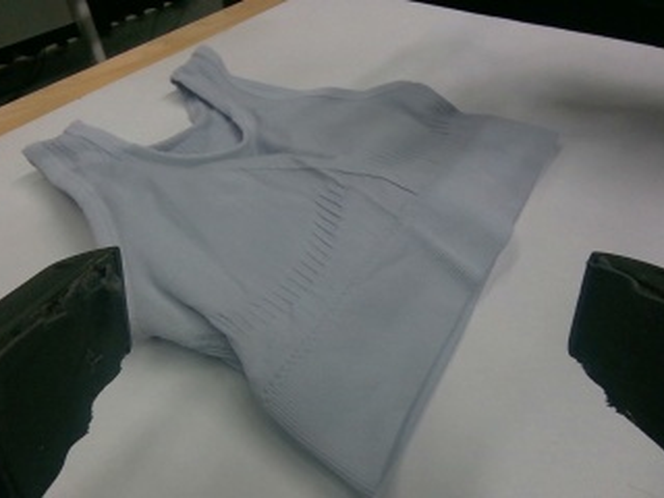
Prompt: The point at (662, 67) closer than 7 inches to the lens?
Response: no

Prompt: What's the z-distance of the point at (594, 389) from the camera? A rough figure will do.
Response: ~9 inches

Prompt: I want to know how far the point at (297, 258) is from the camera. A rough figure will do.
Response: ~10 inches

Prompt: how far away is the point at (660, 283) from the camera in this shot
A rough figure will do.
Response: ~3 inches

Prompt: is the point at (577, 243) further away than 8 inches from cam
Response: yes

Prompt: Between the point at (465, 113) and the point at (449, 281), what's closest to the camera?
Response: the point at (449, 281)

